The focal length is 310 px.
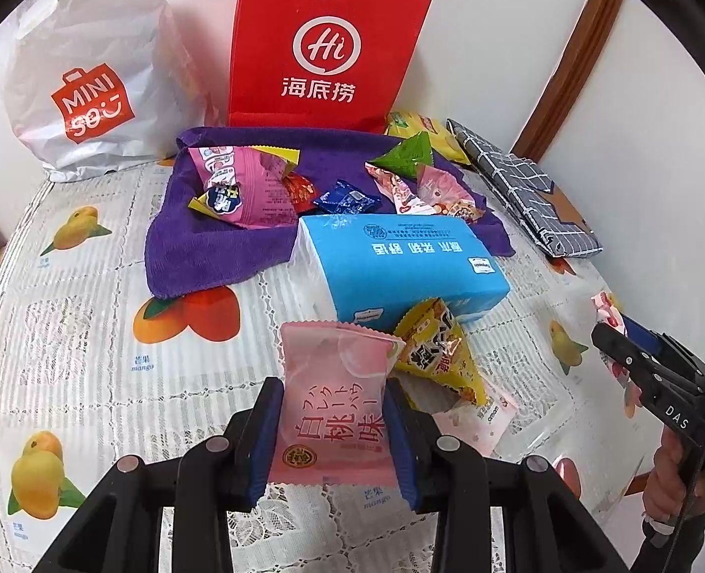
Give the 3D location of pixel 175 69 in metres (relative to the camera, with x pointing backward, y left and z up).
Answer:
(-0.236, 0.191, 0.251)

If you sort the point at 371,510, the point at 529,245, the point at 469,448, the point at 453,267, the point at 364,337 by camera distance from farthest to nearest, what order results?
the point at 529,245
the point at 453,267
the point at 371,510
the point at 364,337
the point at 469,448

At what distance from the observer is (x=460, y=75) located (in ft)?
1.54

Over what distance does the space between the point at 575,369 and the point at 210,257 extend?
0.37 meters

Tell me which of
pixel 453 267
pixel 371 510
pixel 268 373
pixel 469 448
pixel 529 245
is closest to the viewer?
pixel 469 448

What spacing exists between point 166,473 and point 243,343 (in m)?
0.14

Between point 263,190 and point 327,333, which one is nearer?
point 327,333

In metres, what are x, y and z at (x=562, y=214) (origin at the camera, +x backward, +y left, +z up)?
(-0.495, -0.421, 0.150)

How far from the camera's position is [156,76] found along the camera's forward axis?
217mm

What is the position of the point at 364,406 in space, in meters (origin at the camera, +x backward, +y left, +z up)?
(-0.103, -0.005, -0.042)

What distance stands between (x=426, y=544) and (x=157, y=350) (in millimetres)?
220

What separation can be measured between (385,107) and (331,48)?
0.12m

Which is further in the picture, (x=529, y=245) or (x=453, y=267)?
(x=529, y=245)

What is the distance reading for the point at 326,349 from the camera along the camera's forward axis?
114mm

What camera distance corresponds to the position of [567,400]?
0.23 meters

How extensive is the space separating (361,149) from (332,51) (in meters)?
0.15

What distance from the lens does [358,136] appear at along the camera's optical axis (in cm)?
39.2

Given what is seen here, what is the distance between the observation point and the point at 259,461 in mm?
69

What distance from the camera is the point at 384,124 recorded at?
412 mm

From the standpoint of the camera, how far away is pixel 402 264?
19.9 cm

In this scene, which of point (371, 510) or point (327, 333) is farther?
point (371, 510)

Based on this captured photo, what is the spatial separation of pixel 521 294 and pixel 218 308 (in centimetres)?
31.6

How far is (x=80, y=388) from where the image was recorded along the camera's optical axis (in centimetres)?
13.7
